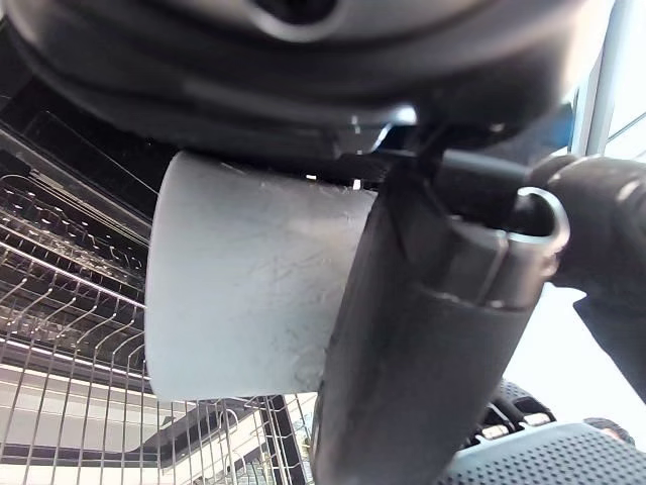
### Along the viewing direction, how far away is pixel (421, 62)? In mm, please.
Looks like 47 mm.

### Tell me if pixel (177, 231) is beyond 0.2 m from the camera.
No

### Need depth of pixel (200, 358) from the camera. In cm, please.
It's 8 cm away.

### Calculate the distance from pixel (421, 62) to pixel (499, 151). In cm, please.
Around 2 cm, point to point.

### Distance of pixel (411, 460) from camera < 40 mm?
No

